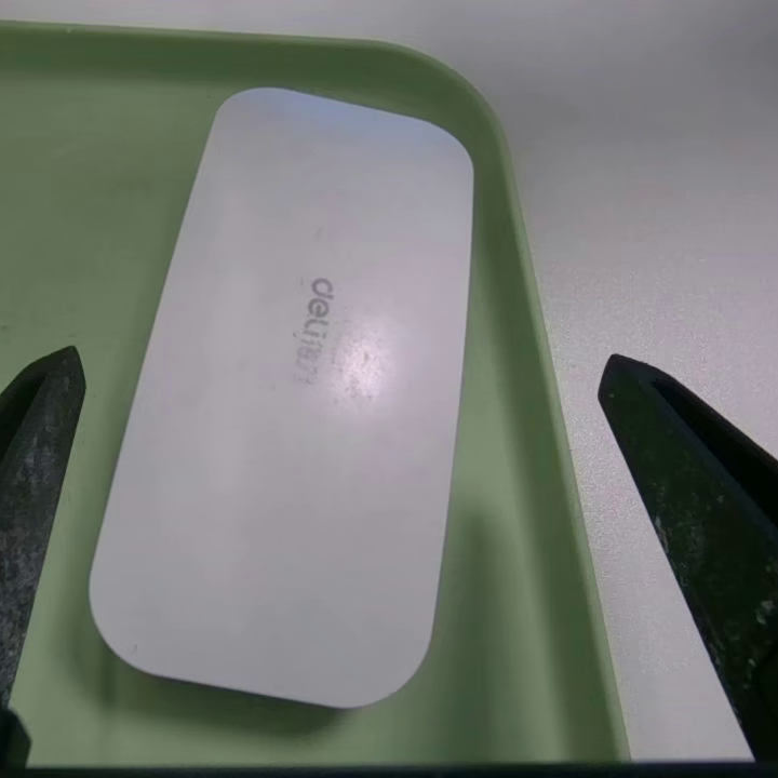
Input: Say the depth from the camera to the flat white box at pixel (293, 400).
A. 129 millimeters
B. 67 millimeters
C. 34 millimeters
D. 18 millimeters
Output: A. 129 millimeters
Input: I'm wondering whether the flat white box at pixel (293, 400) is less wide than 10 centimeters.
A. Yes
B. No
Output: A. Yes
